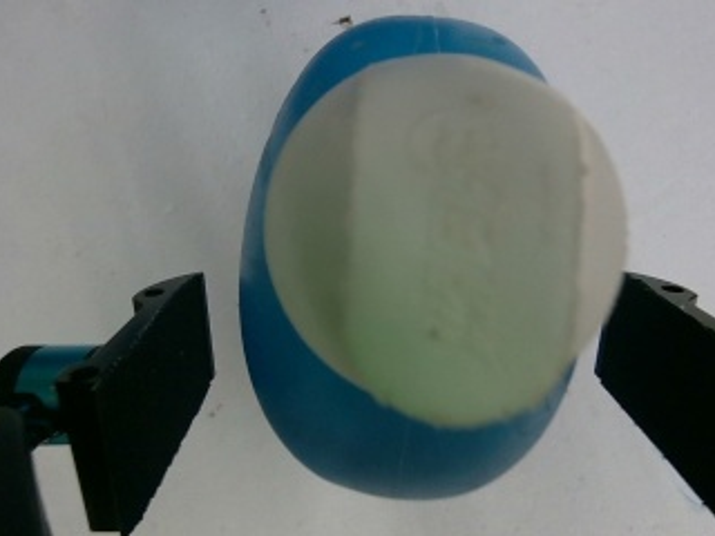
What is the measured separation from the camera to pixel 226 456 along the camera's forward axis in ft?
0.732

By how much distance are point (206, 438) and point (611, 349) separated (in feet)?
0.604

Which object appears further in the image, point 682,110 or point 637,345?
point 682,110

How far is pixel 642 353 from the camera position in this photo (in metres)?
0.090

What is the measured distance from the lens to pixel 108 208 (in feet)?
0.780

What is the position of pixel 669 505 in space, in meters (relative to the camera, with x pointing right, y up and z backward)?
(0.141, -0.108, -0.219)

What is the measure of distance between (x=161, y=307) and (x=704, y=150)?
0.876 feet

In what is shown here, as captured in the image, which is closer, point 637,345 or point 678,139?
point 637,345

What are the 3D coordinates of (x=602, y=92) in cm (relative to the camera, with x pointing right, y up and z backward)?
(12.3, 8.8, -24.4)

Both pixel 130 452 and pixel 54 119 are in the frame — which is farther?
pixel 54 119

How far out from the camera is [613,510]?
21.9 cm

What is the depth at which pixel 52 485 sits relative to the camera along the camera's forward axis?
0.222m

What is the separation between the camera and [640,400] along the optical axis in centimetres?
9.0

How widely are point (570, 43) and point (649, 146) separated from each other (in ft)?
0.214

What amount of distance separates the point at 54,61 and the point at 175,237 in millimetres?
115

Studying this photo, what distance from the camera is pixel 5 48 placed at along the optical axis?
9.80 inches

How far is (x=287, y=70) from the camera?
0.805 ft
